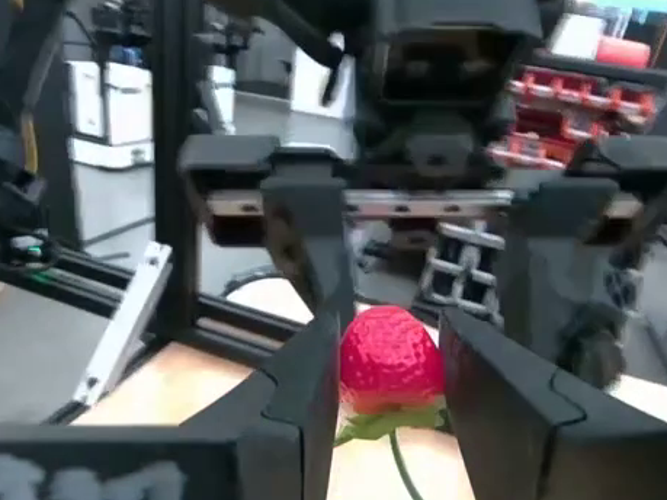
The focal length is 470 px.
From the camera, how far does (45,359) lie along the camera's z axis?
63.57 inches

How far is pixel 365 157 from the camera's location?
17.8 cm

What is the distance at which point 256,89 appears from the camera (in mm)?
4507

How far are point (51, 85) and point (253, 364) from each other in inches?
82.65

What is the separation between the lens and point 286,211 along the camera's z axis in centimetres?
16.3

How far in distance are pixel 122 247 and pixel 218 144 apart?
255.5cm

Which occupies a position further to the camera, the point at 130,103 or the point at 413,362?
the point at 130,103

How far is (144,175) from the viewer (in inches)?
144.09

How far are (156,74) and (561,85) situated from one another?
1.73 meters

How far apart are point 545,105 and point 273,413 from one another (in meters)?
2.03

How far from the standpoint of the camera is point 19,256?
0.54m

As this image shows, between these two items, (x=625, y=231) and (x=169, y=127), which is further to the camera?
(x=169, y=127)

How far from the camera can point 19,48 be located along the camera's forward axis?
17.96 inches

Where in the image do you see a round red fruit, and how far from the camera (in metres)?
(388, 353), 0.101 metres

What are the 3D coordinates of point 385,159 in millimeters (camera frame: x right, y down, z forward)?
(20, -34, 177)

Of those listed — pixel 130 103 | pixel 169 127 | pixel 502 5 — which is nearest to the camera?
pixel 502 5

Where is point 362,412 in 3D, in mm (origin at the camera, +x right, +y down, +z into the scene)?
(7, 36, 105)

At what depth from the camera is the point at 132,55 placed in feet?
11.62
